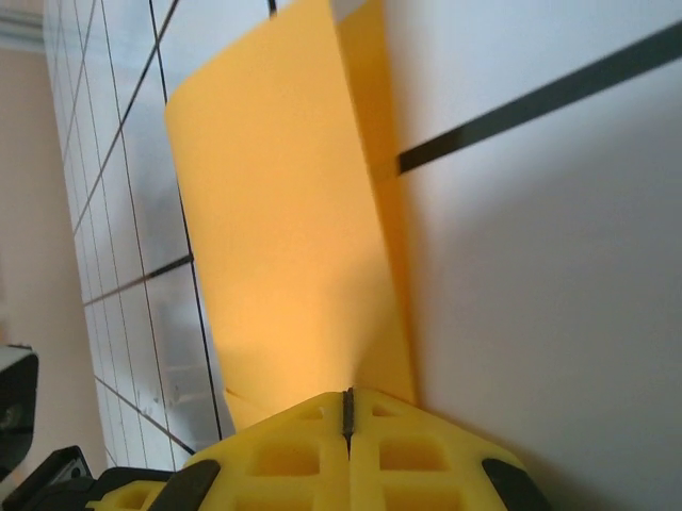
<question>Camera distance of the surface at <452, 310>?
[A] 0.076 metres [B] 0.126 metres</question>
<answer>A</answer>
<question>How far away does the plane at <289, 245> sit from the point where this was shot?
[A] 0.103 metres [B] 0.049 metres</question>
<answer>A</answer>
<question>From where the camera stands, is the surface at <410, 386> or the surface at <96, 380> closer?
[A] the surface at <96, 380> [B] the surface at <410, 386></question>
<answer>B</answer>
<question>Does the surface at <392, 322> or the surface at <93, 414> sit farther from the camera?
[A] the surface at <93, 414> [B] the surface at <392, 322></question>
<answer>A</answer>
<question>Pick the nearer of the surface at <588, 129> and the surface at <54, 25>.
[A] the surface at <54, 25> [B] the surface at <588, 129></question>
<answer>B</answer>
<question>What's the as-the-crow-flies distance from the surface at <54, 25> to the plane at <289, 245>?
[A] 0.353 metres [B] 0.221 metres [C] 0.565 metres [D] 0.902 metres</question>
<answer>C</answer>
